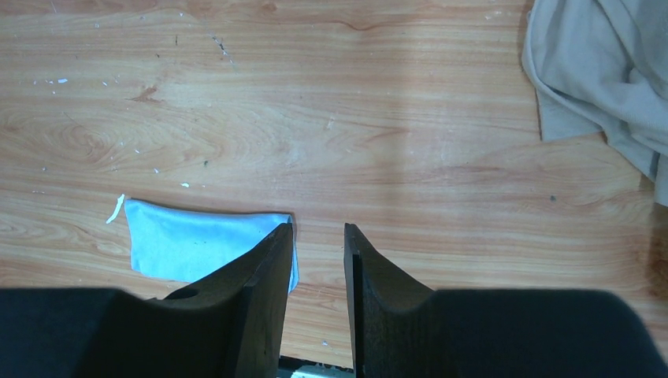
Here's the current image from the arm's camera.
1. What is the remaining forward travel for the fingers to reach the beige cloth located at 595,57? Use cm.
Estimated 8.0 centimeters.
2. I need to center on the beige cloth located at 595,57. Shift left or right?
I'd say right.
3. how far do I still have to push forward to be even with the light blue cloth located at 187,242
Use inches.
I'd say 2.3 inches.
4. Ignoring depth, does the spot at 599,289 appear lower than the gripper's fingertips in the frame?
Yes.
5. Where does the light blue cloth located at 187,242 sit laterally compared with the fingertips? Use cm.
Something like 10.8 centimeters to the left.
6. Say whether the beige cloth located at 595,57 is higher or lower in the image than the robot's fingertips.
In the image, the beige cloth located at 595,57 appears higher than the robot's fingertips.
